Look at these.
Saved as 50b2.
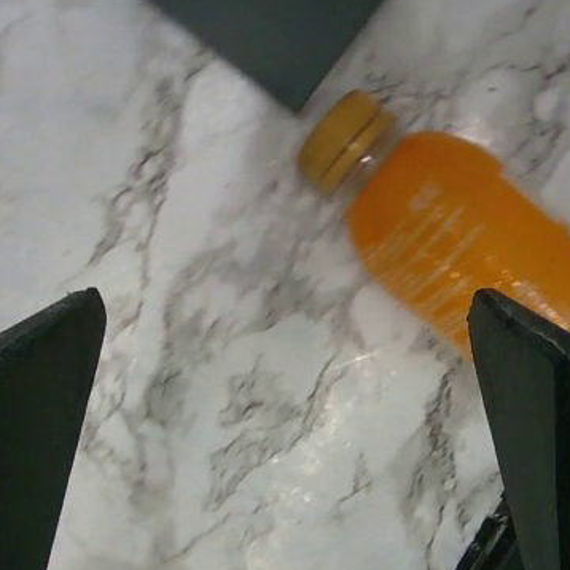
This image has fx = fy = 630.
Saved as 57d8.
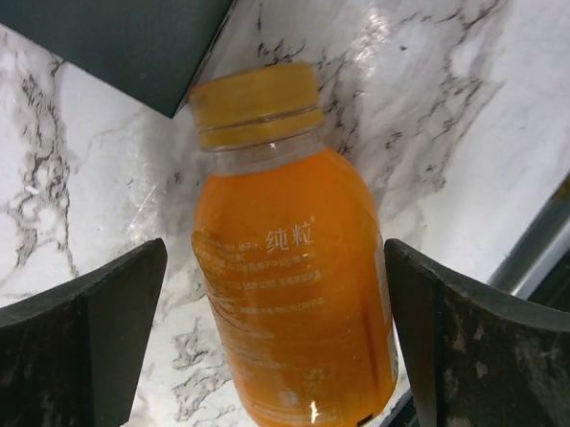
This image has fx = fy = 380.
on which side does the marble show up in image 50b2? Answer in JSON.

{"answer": "left"}

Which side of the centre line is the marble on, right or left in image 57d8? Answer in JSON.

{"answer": "right"}

